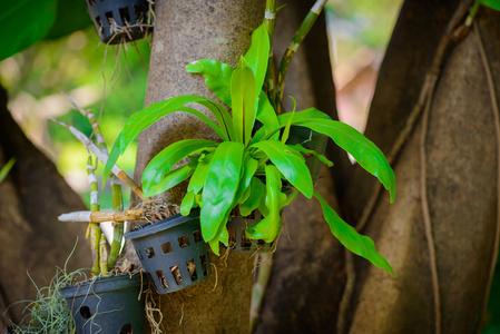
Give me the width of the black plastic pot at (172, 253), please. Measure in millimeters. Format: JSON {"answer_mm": 87}
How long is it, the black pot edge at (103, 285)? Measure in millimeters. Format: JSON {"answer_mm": 99}
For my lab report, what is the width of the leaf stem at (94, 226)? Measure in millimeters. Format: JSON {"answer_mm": 11}
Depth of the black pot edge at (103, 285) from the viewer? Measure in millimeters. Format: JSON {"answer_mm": 1083}
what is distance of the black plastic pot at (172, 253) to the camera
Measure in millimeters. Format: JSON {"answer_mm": 1079}
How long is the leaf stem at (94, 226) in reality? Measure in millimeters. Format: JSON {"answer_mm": 147}
